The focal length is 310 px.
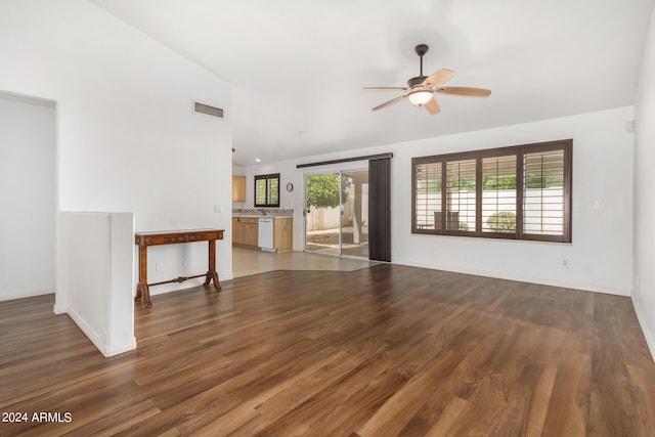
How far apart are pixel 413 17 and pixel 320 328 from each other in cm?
304

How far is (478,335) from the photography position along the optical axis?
2822 mm

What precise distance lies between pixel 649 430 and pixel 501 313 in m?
1.82

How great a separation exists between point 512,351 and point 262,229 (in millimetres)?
6775

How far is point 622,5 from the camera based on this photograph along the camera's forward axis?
2.52m

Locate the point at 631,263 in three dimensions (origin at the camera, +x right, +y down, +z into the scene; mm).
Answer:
(3969, 587, 4062)

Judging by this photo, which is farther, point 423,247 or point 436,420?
point 423,247

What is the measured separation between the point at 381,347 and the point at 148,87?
4.21 m

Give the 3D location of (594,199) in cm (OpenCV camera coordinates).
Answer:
(370, -27, 432)

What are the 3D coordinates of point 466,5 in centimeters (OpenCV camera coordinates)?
(120, -184, 270)

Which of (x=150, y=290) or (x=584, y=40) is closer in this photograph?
(x=584, y=40)

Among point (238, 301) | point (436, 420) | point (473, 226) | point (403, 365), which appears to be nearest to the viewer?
point (436, 420)

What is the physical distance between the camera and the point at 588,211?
436 cm

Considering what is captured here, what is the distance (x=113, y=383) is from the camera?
202 cm

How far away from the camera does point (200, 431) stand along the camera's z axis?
5.17ft

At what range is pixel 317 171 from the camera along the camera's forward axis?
794cm

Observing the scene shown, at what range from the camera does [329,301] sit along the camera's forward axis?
3.83m

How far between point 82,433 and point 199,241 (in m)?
2.70

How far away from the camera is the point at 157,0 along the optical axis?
336 cm

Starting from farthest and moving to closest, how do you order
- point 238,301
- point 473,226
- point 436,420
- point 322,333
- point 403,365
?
1. point 473,226
2. point 238,301
3. point 322,333
4. point 403,365
5. point 436,420

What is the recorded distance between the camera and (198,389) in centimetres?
195

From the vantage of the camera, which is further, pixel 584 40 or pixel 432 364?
pixel 584 40

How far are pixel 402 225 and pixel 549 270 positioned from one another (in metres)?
2.54
